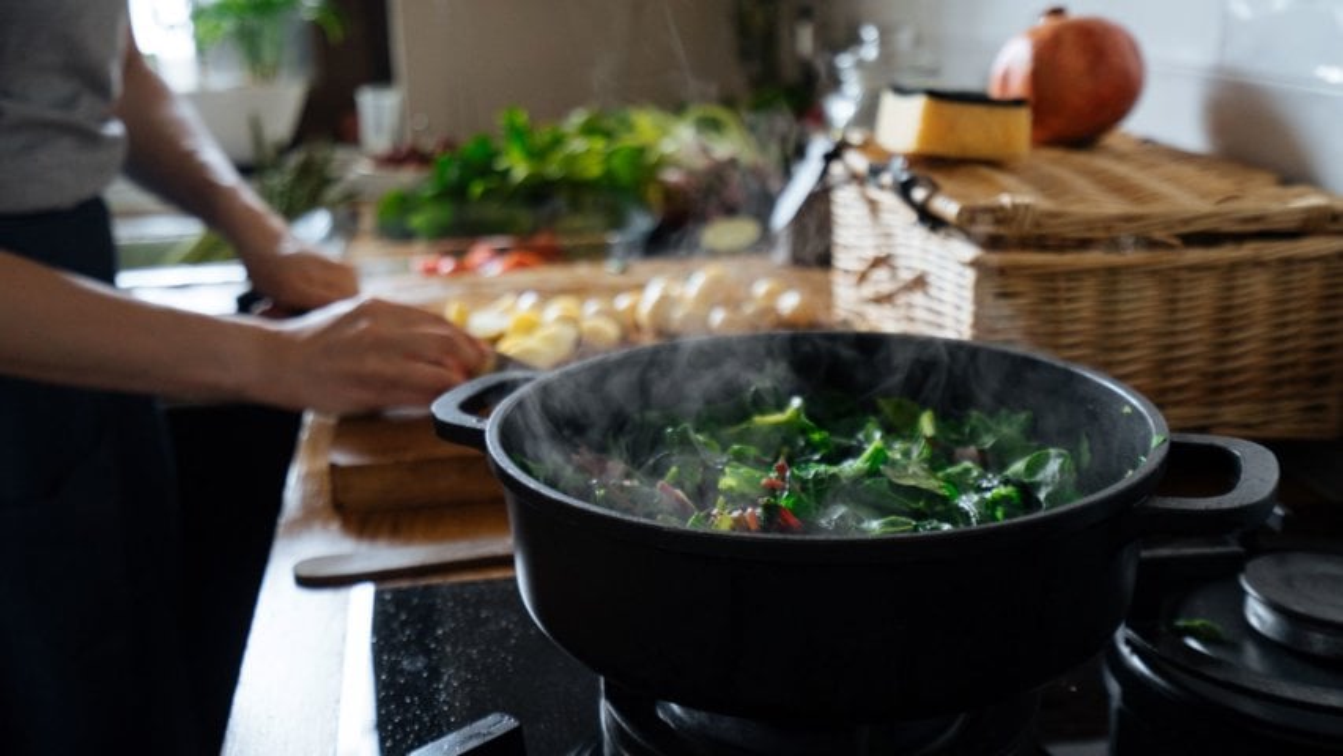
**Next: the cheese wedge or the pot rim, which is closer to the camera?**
The pot rim.

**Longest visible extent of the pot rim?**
Roughly 0.267 m.

